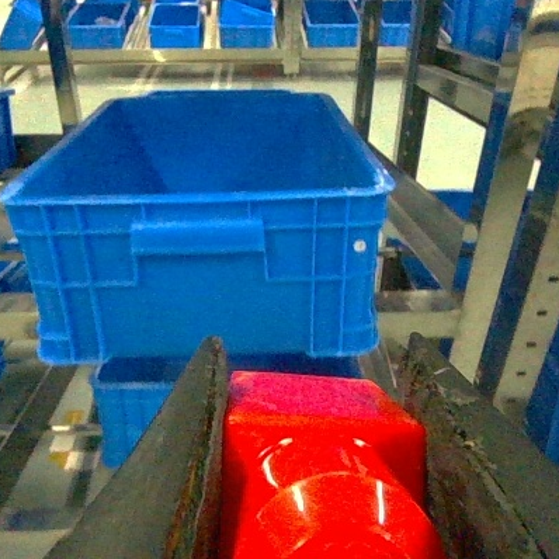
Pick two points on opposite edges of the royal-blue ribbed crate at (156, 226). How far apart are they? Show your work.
Physical size ≈ 30.3 cm
Opposite edges: (14, 230), (383, 220)
Size in the image = √((383 − 14)² + (230 − 220)²) = 369 px
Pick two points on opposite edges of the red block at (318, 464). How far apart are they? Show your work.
Physical size ≈ 2.9 cm
Opposite edges: (224, 464), (423, 464)
Size in the image = 423 − 224 = 199 px
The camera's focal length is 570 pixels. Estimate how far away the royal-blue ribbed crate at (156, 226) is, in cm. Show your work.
Depth = focal length × physical size ÷ size in the image = 570 × 30.3 ÷ 369 = 46.8 cm
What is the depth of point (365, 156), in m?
0.540
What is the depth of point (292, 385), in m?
0.093
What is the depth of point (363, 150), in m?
0.561
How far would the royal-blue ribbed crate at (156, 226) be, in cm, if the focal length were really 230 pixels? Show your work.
Depth = focal length × physical size ÷ size in the image = 230 × 30.3 ÷ 369 = 18.9 cm
